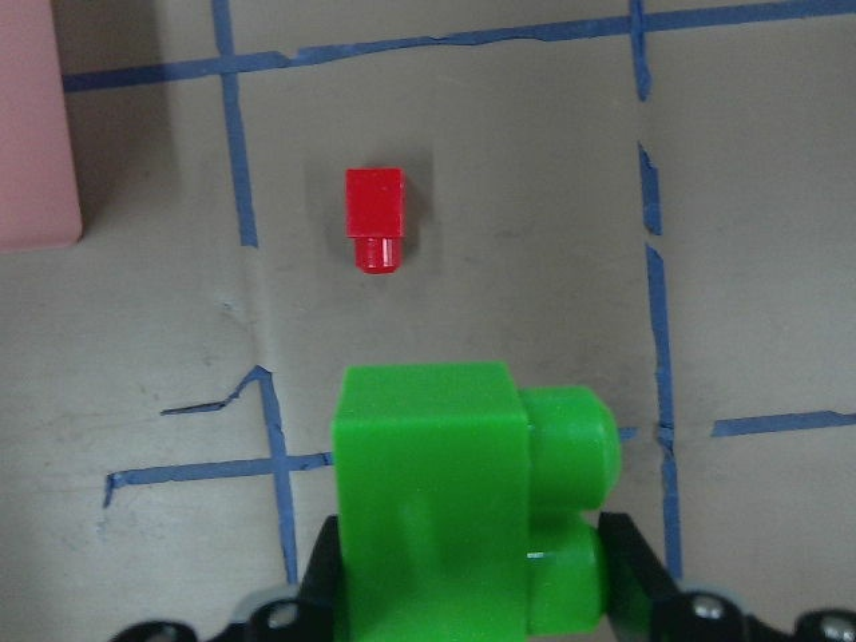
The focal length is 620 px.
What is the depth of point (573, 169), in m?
0.360
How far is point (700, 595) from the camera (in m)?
0.113
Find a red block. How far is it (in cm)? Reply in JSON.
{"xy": [372, 190], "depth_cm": 33.3}
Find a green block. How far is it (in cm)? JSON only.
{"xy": [468, 474], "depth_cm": 11.7}
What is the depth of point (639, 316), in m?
0.369
